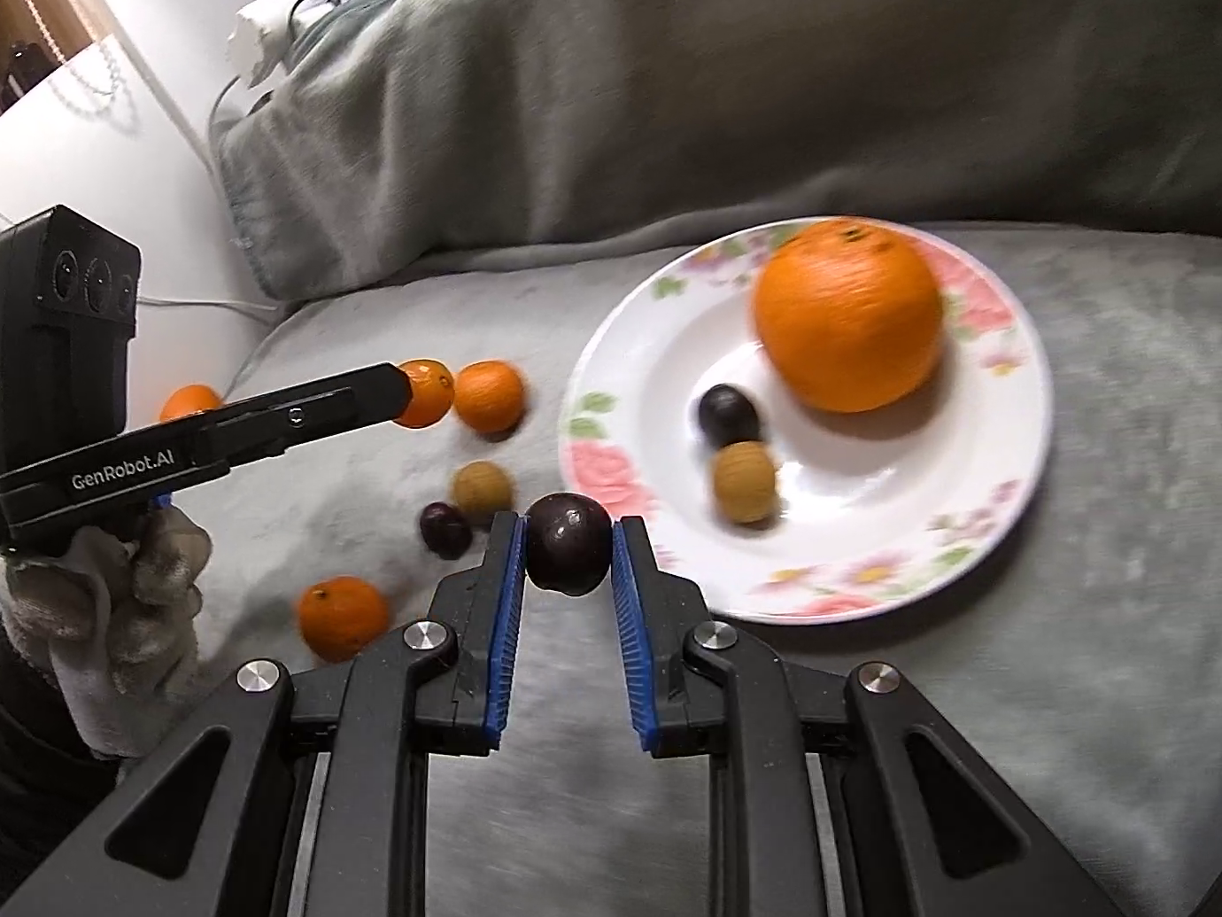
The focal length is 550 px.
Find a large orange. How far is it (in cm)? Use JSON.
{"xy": [846, 306], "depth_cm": 15.0}
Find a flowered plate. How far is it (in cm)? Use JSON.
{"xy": [894, 499], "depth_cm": 15.3}
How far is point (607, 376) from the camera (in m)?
0.223
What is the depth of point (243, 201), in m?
0.427
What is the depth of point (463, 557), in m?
0.226
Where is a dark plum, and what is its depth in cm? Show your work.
Position in the image: (569, 531)
Edge pixels: (566, 593), (571, 493)
Size in pixels = sqrt((571 - 566)^2 + (593 - 493)^2) = 100 px
Real size: about 2.4 cm
Depth = focal length * real size / size in pixels = 550 * 2.4 / 100 = 13.2 cm
